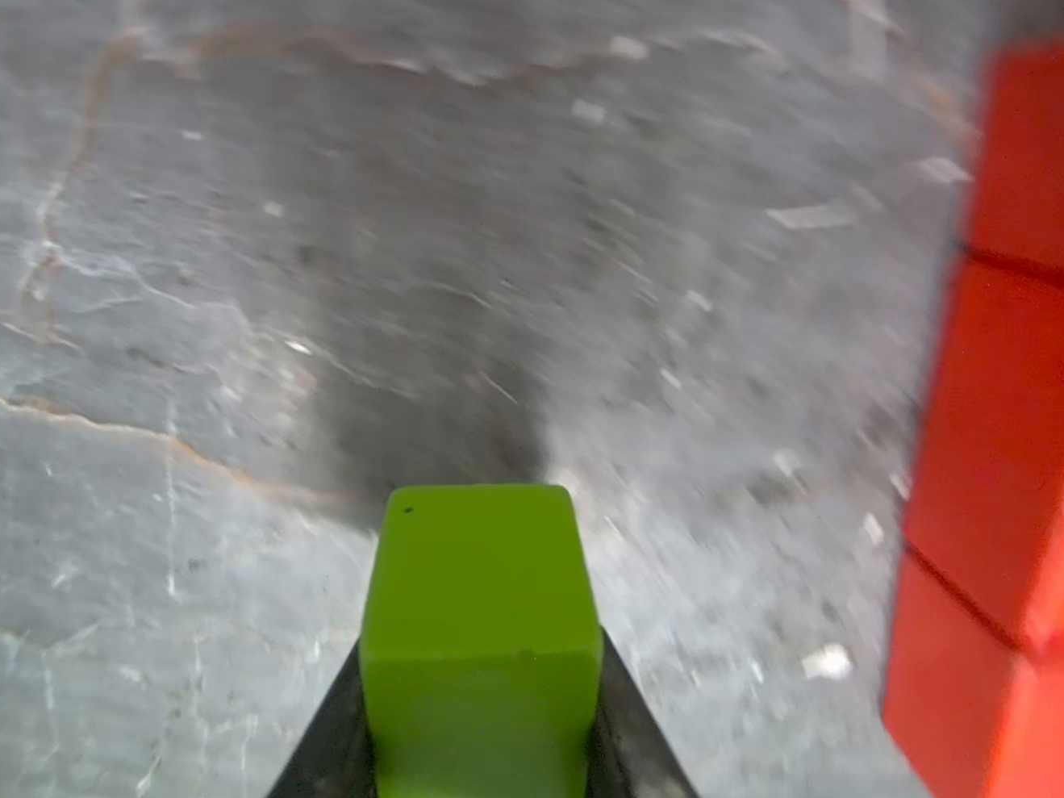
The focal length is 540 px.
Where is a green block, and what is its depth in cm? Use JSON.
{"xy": [481, 637], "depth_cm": 7.3}
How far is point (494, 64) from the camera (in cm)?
8.2
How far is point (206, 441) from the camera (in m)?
0.101
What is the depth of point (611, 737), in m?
0.074
